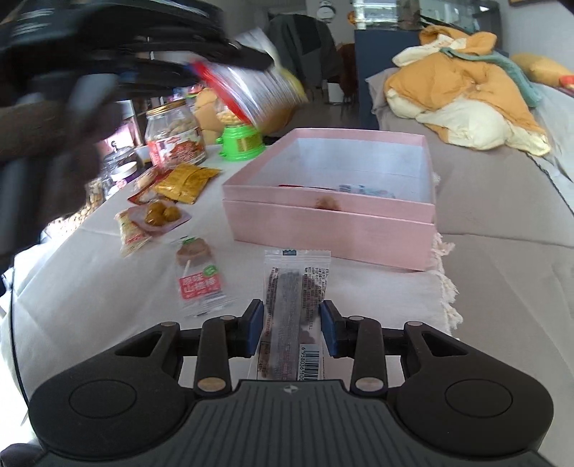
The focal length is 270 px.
Prompt: Does the green plastic candy dispenser have a width larger than 5 cm? (Y/N)
Response: Y.

Prompt: Give the 3D distance separating the green plastic candy dispenser at (242, 141) and the pink box at (371, 229).
Response: 35.8 cm.

Prompt: Is it the pink box or the green plastic candy dispenser that's farther from the camera?
Response: The green plastic candy dispenser.

